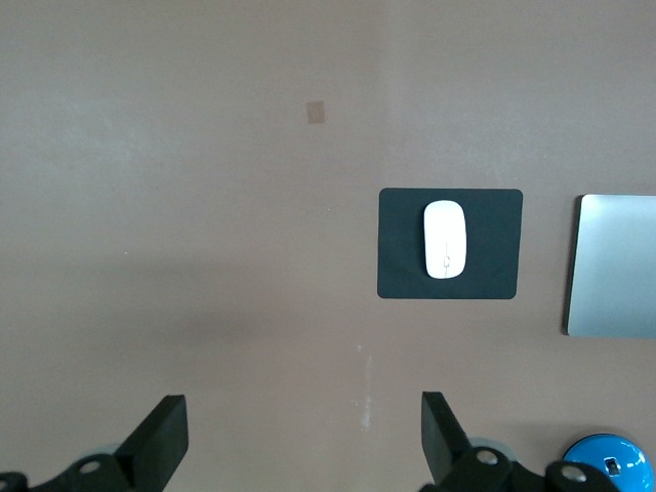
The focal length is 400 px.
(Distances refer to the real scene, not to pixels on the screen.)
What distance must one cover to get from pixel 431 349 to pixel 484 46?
43.8 cm

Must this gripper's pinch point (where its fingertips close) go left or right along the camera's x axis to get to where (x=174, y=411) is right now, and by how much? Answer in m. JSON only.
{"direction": "left", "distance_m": 0.044}

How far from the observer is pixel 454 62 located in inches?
21.28

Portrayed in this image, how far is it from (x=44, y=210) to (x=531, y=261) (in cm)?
72.1

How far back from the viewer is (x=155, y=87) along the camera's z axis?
1.806 feet

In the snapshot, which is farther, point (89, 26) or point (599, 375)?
point (599, 375)

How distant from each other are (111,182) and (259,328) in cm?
30.3

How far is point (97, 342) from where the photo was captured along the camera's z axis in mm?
610

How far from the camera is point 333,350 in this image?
60.8cm

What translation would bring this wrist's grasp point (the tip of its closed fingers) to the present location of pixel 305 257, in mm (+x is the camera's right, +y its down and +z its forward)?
(-27, -51, 422)

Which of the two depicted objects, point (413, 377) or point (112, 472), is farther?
point (413, 377)

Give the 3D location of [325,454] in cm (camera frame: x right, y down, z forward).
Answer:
(-0.9, 32.8, 63.5)

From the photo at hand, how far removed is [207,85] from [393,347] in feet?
1.53

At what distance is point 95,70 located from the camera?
0.55 m

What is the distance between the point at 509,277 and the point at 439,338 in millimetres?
139

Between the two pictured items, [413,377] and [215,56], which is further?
[413,377]

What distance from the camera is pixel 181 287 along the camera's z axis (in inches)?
23.42

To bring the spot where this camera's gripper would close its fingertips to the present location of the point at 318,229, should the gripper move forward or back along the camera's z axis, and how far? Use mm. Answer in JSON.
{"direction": "forward", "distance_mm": 415}

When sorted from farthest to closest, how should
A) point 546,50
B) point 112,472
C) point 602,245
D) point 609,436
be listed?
point 609,436 > point 602,245 > point 546,50 > point 112,472

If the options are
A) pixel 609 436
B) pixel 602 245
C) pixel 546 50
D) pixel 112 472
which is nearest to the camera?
pixel 112 472

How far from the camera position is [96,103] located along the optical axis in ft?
1.82

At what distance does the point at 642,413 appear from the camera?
61.9cm

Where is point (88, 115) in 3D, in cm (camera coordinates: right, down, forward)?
(-34.3, -19.1, 55.7)

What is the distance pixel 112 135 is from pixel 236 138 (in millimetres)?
178

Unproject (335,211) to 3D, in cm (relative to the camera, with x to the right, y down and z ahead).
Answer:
(0.6, -5.6, 57.5)

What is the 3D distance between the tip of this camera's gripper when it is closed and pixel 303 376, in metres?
0.47

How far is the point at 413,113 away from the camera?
0.55 meters
